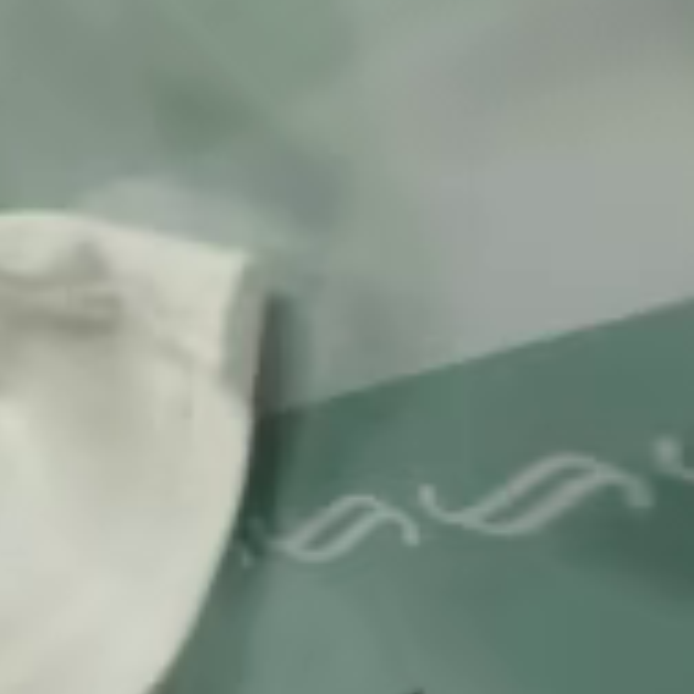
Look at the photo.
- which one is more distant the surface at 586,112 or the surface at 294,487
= surface at 294,487
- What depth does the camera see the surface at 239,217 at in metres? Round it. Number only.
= 0.18
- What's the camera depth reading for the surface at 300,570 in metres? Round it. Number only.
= 0.19
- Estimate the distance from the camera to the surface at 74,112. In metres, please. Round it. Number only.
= 0.20
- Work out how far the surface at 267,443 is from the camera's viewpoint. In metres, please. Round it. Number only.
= 0.19
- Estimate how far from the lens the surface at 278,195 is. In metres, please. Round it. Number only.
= 0.18
